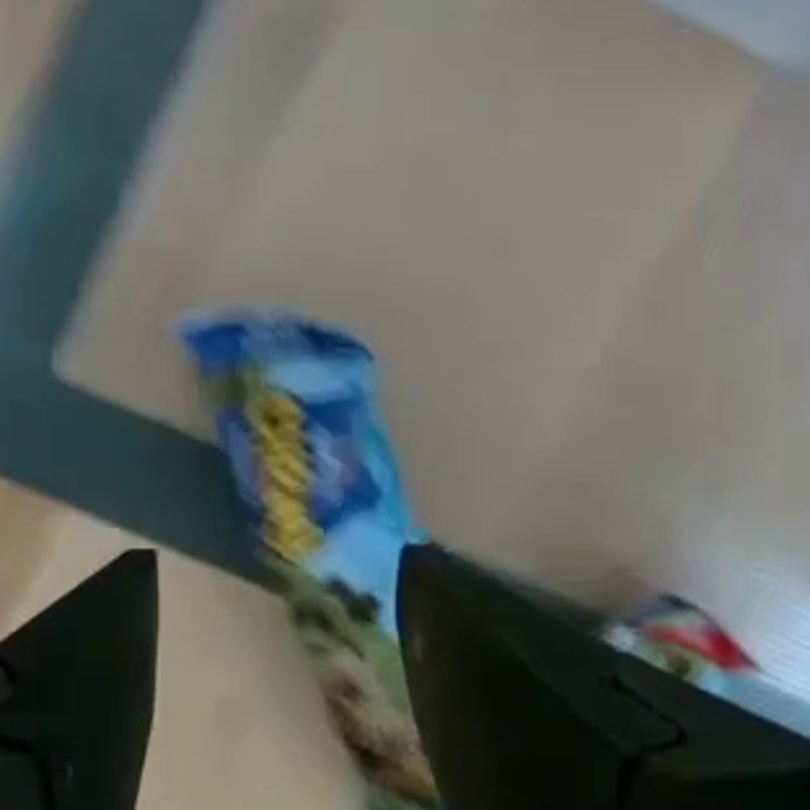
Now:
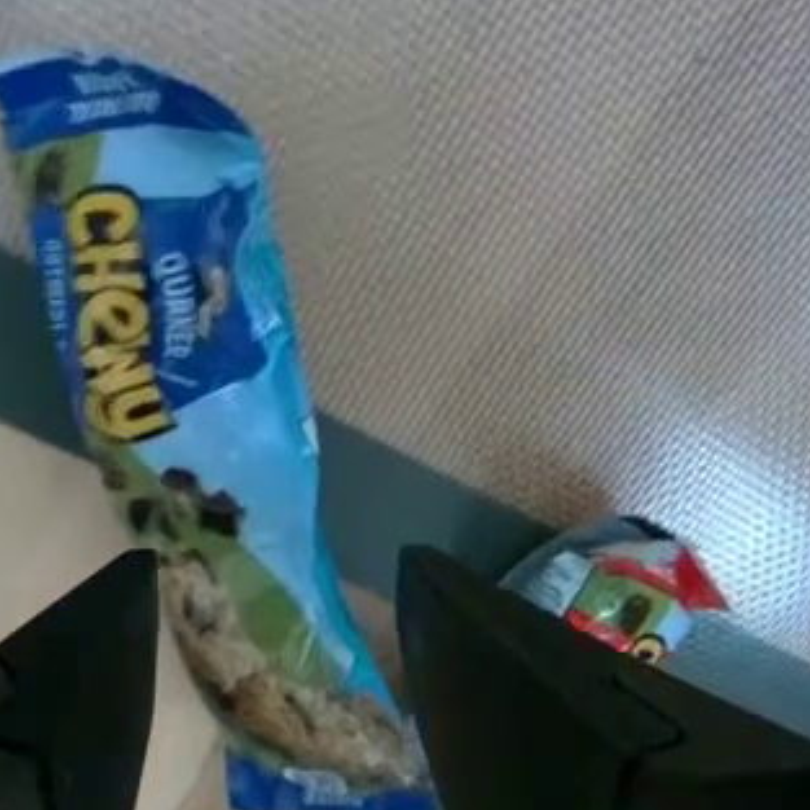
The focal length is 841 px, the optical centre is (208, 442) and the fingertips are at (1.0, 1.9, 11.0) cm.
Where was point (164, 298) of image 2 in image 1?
[323, 462]
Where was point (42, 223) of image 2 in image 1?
[228, 419]
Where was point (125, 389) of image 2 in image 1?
[289, 518]
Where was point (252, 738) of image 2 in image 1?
[396, 793]
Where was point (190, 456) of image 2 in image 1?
[339, 567]
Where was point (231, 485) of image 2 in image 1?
[372, 587]
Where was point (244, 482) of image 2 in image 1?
[379, 583]
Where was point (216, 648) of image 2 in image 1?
[367, 715]
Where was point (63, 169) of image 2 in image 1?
[242, 385]
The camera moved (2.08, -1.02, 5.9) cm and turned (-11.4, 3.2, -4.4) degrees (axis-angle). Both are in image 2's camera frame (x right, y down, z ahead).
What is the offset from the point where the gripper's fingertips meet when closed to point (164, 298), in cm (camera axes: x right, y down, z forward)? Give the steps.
Match in image 1: (323, 462)
Lens distortion: small
Corrected for the turn = (323, 462) rotated by (11.4, -3.2, 4.4) degrees = (281, 301)
Parallax in x = 281 - 164 = 117 px
Pixels from centre = 281 - 208 = 73 px
Depth = (focal length × move right - pixels from centre × move ahead) / parallax = (841 × 2.08 - 73 × 5.9) / 117 = (1749.28 - 430.7) / 117 = 1318.58 / 117 = 11.3 cm
Right of the camera = (x - centre x) × depth / focal length = (164 - 208) × 11.3 / 841 = -0.6 cm
Down from the camera = (y - centre y) × depth / focal length = (298 - 442) × 11.3 / 841 = -1.9 cm
From the fingertips = (right, down, depth) - fingertips = (-0.6, -1.9, 11.3) - (1.0, 1.9, 11.0) = (-1.6, -3.8, 0.3) cm
Between the fingers? no
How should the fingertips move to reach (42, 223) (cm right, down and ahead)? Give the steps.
Match in image 1: (228, 419)
Lens distortion: small
Corrected for the turn = (228, 419) rotated by (11.4, -3.2, 4.4) degrees = (189, 248)
Parallax in x = 189 - 42 = 147 px
Pixels from centre = 189 - 208 = -19 px
Depth = (focal length × move right - pixels from centre × move ahead) / parallax = (841 × 2.08 - (-19) × 5.9) / 147 = (1749.28 - (-112.1)) / 147 = 1861.38 / 147 = 12.7 cm
Right of the camera = (x - centre x) × depth / focal length = (42 - 208) × 12.7 / 841 = -2.5 cm
Down from the camera = (y - centre y) × depth / focal length = (223 - 442) × 12.7 / 841 = -3.3 cm
From the fingertips = (right, down, depth) - fingertips = (-2.5, -3.3, 12.7) - (1.0, 1.9, 11.0) = (-3.5, -5.2, 1.7) cm
Between the fingers? no
